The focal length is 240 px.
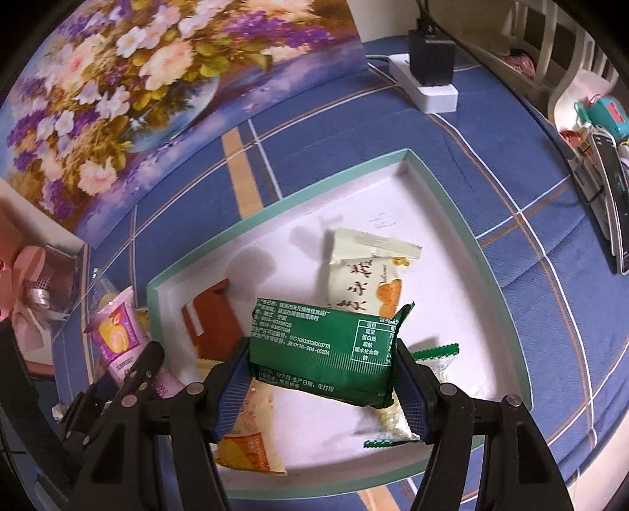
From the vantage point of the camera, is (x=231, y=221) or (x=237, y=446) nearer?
(x=237, y=446)

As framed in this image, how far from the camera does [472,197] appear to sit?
0.564ft

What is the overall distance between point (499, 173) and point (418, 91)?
0.123 m

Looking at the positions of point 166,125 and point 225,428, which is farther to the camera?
point 166,125

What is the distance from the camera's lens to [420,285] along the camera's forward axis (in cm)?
16.8

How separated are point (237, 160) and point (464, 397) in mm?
299

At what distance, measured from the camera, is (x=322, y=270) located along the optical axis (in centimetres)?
19.1

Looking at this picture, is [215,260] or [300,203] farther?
[215,260]

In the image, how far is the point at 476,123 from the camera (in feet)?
0.607

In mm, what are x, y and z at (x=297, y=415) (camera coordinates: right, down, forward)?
(-16, 110, 168)

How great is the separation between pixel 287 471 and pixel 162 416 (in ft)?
0.510

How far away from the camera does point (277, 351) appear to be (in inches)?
4.00

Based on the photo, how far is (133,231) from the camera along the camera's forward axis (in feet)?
0.947

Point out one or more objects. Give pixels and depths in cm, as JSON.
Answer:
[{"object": "red-brown packet", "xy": [212, 318], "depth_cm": 17.9}, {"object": "dark green packet", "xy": [326, 354], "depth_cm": 9.8}, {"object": "orange-yellow packet", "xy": [252, 444], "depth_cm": 13.9}, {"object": "tray", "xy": [444, 204], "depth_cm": 15.7}, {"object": "power strip", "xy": [425, 91], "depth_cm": 18.2}, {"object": "purple packet", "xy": [118, 334], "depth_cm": 13.1}]

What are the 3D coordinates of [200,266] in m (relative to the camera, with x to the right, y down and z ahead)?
(-0.115, -0.010, 0.216)

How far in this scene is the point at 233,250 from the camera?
21.5cm

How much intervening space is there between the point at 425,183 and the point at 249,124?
9.48 inches

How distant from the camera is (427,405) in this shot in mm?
65
